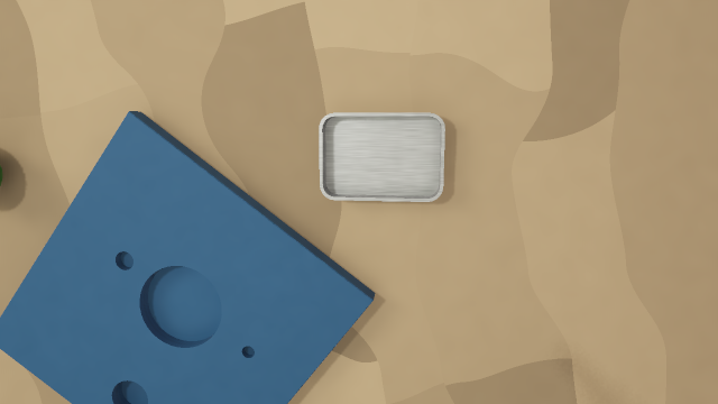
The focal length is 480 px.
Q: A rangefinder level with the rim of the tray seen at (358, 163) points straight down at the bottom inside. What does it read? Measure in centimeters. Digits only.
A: 1.0
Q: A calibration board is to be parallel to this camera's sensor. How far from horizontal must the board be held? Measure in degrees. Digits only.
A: 11
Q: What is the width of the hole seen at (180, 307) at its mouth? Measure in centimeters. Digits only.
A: 5.4
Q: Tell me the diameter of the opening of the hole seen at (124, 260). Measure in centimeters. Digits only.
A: 1.2
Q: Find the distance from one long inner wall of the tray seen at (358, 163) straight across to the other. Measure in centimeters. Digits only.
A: 4.6
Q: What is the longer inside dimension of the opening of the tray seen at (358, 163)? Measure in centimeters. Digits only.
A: 6.7
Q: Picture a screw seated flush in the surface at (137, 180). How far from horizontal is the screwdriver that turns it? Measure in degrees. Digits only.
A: 90
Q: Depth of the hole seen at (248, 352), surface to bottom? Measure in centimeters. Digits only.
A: 0.4
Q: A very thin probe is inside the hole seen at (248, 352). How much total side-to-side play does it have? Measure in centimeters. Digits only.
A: 0.8
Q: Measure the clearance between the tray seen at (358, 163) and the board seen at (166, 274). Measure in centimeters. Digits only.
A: 3.2
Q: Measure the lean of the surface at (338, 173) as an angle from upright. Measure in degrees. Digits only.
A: 90
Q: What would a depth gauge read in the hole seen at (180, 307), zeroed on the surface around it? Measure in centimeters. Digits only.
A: 0.9
